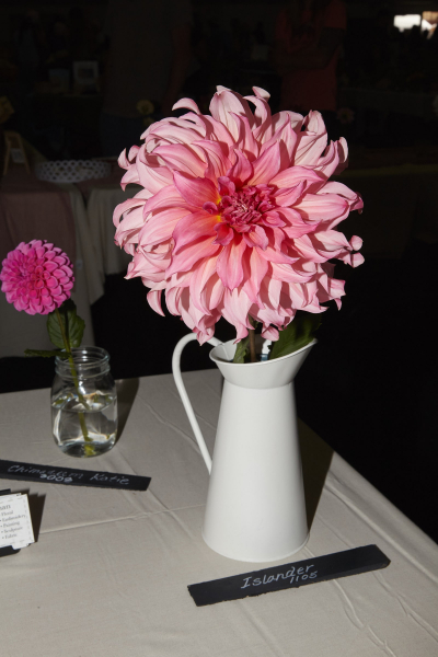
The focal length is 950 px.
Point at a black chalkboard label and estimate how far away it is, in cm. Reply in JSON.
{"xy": [291, 574], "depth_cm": 117.3}
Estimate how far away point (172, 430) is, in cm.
152.6
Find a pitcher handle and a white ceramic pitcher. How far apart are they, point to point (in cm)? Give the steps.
Pitcher handle: at (186, 395), depth ≈ 122.1 cm
White ceramic pitcher: at (253, 458), depth ≈ 115.6 cm
Gap in the image plane ≈ 11.0 cm
Depth gap = 122.1 − 115.6 = 6.5 cm
Total distance = √(gap in the image plane² + depth gap²) = √(11.0² + 6.5²) = 12.8 cm
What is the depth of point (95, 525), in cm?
128.0
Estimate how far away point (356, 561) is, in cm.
120.2
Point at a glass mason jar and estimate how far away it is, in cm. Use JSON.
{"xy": [84, 403], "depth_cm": 141.5}
